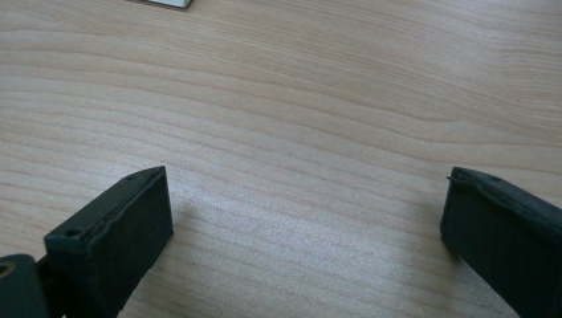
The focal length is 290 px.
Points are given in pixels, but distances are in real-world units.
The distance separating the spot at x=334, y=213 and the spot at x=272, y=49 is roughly 0.08 meters.
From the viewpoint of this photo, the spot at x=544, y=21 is 0.14 meters away.
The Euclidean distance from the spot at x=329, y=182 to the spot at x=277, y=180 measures 0.02 meters.
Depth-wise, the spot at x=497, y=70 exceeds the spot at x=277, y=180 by 0.02 meters.
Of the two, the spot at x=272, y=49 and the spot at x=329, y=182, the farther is the spot at x=272, y=49.
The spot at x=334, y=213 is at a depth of 0.10 meters.
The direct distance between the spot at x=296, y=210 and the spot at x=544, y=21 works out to 0.16 meters.
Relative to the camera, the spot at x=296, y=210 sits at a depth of 0.10 meters.
